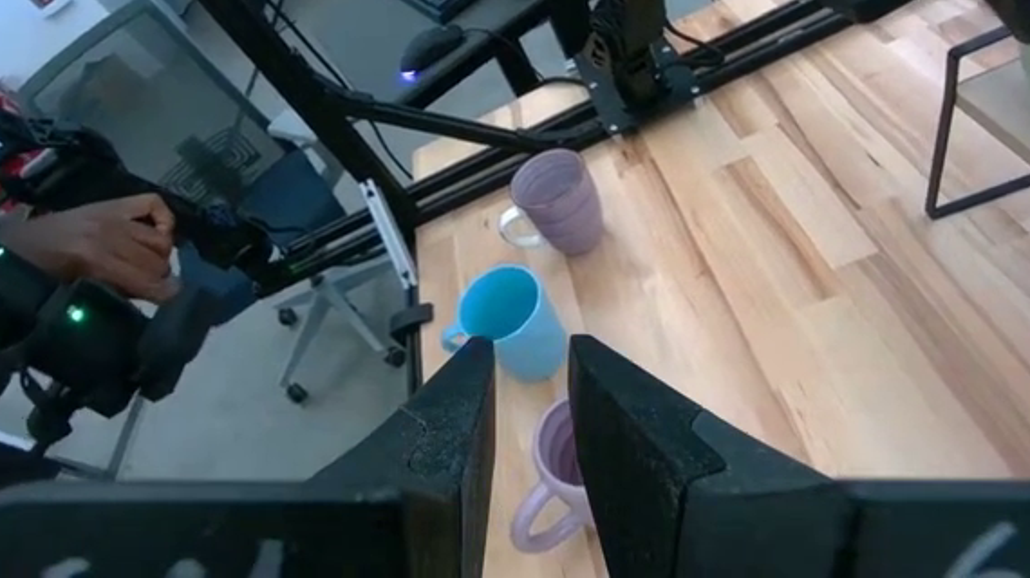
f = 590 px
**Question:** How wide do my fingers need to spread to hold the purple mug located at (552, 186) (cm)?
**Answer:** The breadth of the purple mug located at (552, 186) is about 9.2 centimetres.

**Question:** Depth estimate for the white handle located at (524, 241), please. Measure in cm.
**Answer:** From where the picture was taken, the white handle located at (524, 241) is about 67.2 centimetres away.

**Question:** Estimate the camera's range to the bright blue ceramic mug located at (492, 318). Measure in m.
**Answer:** From the lens, the bright blue ceramic mug located at (492, 318) is about 0.597 metres away.

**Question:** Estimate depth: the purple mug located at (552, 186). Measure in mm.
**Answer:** The distance from the camera to the purple mug located at (552, 186) is 646 millimetres.

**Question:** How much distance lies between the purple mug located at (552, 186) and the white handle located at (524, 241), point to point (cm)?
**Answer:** The vector from the purple mug located at (552, 186) to the white handle located at (524, 241) has a length of 7.0 centimetres.

